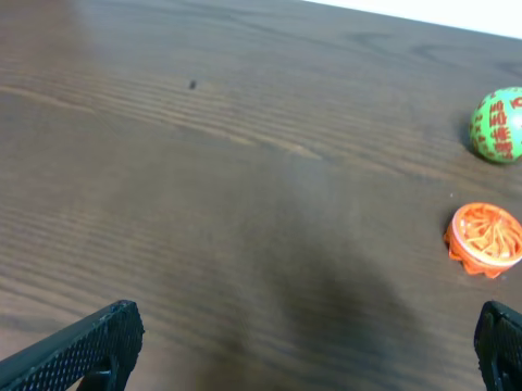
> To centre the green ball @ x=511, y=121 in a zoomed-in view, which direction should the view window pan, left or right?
right
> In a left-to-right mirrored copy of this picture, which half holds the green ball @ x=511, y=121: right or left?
left
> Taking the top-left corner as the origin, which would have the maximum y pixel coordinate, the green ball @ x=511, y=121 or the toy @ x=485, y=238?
the toy
